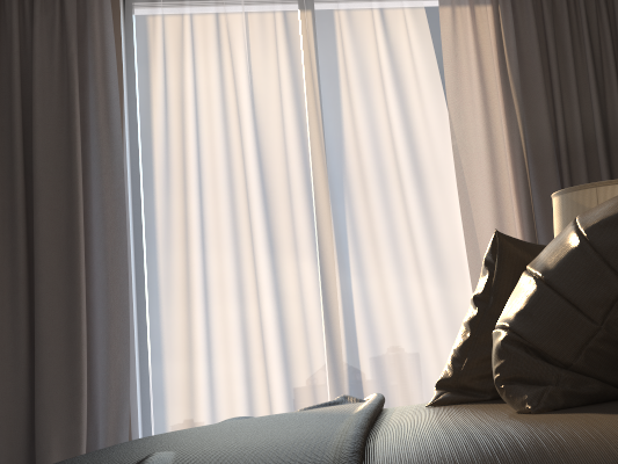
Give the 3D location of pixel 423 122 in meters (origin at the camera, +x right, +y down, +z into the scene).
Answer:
(0.52, -0.50, 4.65)

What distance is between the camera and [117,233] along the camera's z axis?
4.46 metres

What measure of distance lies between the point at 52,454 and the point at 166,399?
48cm

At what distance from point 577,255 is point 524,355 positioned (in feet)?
0.69

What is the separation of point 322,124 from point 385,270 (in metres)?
0.72

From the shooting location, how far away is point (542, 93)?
15.2ft

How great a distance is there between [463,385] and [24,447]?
2414mm

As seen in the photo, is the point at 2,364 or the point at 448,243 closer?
the point at 2,364

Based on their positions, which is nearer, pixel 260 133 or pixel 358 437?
pixel 358 437

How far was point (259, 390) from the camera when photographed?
14.5 feet

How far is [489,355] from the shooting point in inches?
91.3

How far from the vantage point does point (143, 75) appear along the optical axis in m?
4.60

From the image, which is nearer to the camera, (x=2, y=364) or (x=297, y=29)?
(x=2, y=364)

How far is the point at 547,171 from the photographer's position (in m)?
4.60

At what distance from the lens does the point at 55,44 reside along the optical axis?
4559 mm

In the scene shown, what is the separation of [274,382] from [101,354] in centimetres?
72

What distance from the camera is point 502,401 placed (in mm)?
2244

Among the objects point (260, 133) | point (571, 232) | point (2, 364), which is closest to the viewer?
point (571, 232)

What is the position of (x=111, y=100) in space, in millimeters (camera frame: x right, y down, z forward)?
(-838, -572, 4556)

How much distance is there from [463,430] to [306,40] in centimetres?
328

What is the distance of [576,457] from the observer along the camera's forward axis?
1.31m

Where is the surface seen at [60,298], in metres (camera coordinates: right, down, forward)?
(-0.98, 0.26, 4.36)

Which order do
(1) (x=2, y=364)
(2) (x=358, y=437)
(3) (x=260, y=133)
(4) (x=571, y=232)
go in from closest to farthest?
(2) (x=358, y=437) → (4) (x=571, y=232) → (1) (x=2, y=364) → (3) (x=260, y=133)
